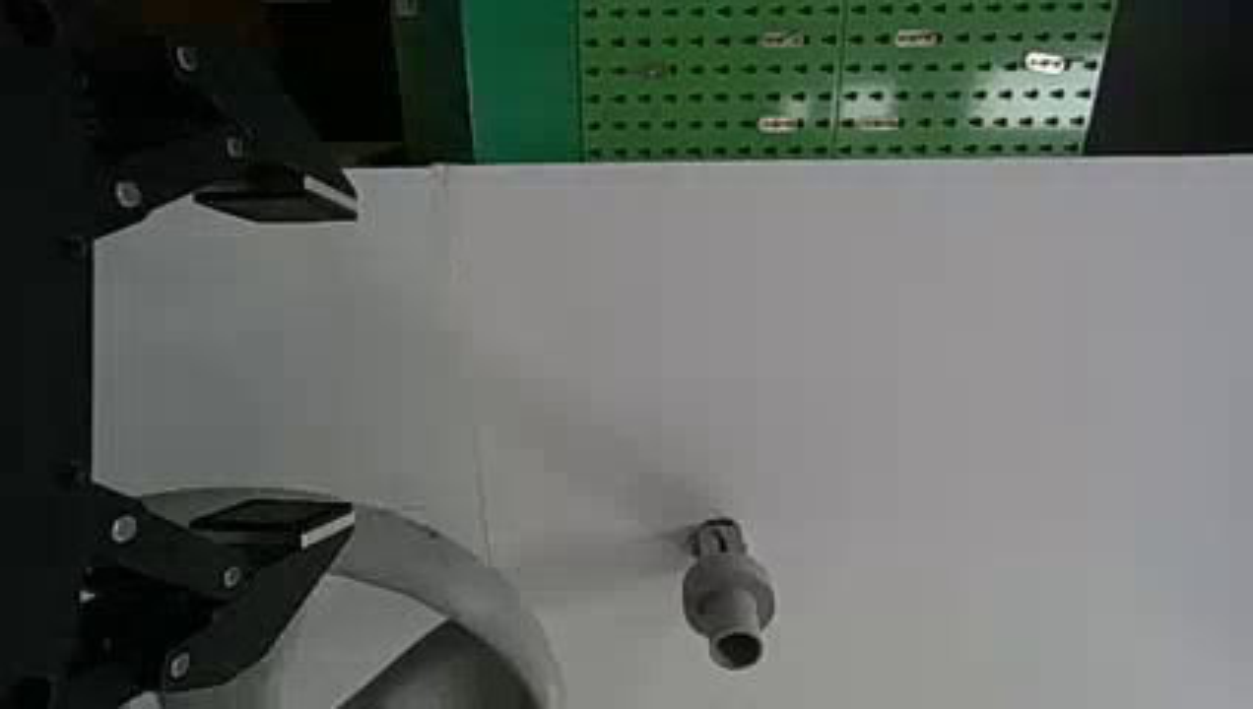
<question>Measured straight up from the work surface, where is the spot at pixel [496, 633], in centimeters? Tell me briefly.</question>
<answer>Its height is 23.3 cm.</answer>
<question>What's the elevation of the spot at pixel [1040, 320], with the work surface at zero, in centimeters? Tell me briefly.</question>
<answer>It's 0.0 cm up.</answer>
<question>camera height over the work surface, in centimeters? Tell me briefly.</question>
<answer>It's 44.4 cm up.</answer>
